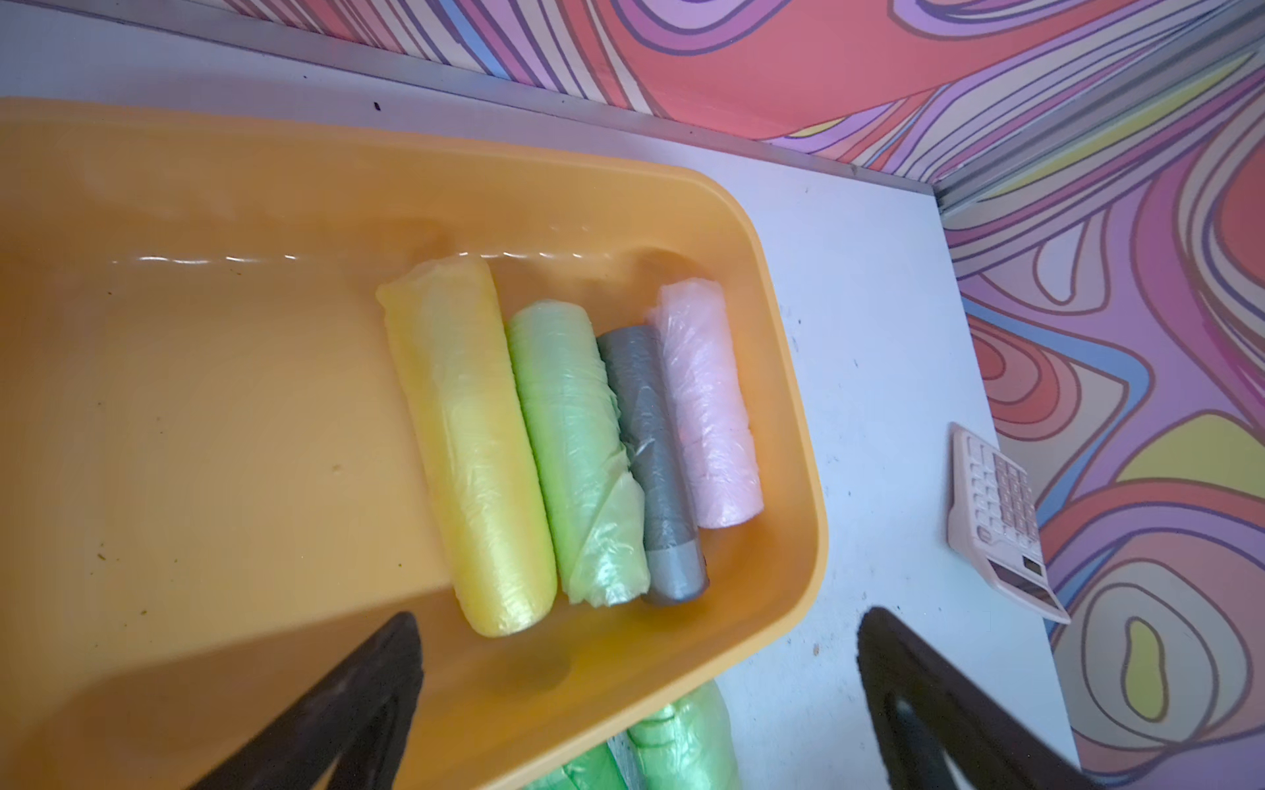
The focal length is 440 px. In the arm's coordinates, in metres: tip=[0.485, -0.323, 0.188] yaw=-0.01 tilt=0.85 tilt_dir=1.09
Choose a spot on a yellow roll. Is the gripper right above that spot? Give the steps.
Yellow roll: pixel (473, 451)
Spot straight below the gripper: (508, 574)
Offset right in the image ≈ -0.021 m
Offset up in the image ≈ 0.051 m
Image right, in the arm's axes = (cos(yaw), sin(yaw)) = (cos(-0.01), sin(-0.01)) = (1.000, -0.010)
Image up, in the arm's axes = (-sin(yaw), cos(yaw)) = (0.010, 1.000)
Move = offset right × image right + offset up × image up = -0.021 × (1.000, -0.010) + 0.051 × (0.010, 1.000) = (-0.020, 0.051) m
Goal = tip + move = (0.485, -0.323) + (-0.020, 0.051) = (0.465, -0.272) m
Distance to move = √((-0.020)² + 0.051²) = 0.055 m
Lined up (within 0.02 m)? 0.055 ≥ 0.02, so no
